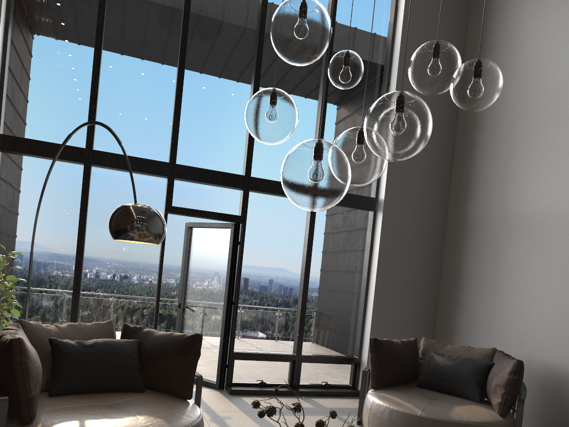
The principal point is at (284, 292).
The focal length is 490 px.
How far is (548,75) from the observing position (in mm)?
5004

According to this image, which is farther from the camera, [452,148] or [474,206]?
[452,148]

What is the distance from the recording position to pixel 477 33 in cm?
610

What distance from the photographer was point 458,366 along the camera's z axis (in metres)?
4.72

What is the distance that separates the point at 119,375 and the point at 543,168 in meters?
4.51

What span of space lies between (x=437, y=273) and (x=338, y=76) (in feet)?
14.9

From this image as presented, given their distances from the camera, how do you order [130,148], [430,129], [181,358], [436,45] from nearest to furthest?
[430,129]
[436,45]
[181,358]
[130,148]

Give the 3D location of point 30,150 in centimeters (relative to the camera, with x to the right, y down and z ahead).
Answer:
(-255, -143, 488)

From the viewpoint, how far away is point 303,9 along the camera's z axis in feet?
5.80

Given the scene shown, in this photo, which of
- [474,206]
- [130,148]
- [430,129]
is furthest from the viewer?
[474,206]

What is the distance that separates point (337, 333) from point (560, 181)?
2982mm

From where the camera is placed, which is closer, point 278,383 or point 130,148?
point 130,148

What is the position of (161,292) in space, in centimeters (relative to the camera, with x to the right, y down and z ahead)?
(-559, 0, 2220)

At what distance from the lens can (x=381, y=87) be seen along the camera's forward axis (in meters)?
6.23

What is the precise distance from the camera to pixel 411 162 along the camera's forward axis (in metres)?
6.13

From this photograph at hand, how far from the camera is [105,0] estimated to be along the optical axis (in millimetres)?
5032

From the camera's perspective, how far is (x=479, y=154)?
5872mm

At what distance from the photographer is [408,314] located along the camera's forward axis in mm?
6241

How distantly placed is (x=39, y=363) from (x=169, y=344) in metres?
0.96

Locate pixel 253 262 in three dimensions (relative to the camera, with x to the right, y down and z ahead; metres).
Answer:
(-0.37, -0.37, 5.81)

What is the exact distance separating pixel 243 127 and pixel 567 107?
11.1 ft

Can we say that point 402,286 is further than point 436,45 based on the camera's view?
Yes

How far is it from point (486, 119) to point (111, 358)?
16.5 feet
